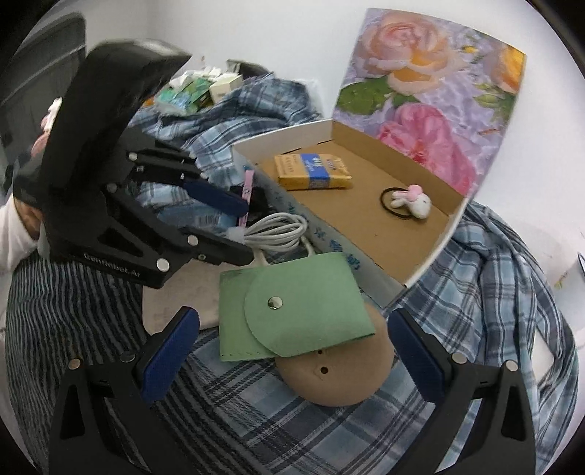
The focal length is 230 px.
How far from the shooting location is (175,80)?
344 millimetres

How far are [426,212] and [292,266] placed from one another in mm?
169

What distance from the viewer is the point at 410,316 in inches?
3.58

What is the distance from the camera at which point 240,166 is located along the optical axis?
25.2cm

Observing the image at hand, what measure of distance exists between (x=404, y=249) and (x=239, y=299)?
0.543 ft

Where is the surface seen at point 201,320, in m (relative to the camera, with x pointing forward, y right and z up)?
(0.138, -0.062, -0.052)

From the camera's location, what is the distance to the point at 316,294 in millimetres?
145

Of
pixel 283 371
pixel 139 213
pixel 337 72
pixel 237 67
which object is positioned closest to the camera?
pixel 139 213

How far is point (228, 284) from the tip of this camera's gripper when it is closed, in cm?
5.5

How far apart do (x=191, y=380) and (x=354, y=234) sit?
0.628 feet

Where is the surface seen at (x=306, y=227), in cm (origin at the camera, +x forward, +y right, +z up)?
(18.4, 1.1, 1.3)

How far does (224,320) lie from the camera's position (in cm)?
13.7

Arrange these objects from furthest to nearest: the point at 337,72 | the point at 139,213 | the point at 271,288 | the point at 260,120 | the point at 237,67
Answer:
the point at 237,67, the point at 337,72, the point at 260,120, the point at 271,288, the point at 139,213

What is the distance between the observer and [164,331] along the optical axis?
0.261 feet

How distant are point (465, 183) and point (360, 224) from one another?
0.628 ft

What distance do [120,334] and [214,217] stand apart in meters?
0.125

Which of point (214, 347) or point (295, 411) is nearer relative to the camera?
point (295, 411)

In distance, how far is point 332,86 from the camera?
1.359 ft

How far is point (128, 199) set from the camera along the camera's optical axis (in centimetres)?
10.2

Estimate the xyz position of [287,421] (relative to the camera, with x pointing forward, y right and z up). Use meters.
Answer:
(0.110, -0.003, -0.112)

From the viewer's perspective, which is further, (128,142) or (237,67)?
(237,67)

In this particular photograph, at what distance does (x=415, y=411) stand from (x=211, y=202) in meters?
0.228

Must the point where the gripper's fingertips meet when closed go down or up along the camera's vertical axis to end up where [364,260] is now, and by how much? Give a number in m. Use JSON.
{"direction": "up", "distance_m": 0.024}

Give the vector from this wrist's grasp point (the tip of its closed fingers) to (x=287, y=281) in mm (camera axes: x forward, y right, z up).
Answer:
(24, -5, 11)

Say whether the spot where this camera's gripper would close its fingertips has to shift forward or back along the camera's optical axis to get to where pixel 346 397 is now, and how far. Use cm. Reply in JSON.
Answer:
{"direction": "back", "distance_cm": 2.0}

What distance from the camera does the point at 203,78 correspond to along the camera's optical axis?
40.2 centimetres

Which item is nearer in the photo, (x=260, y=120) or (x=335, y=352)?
(x=335, y=352)
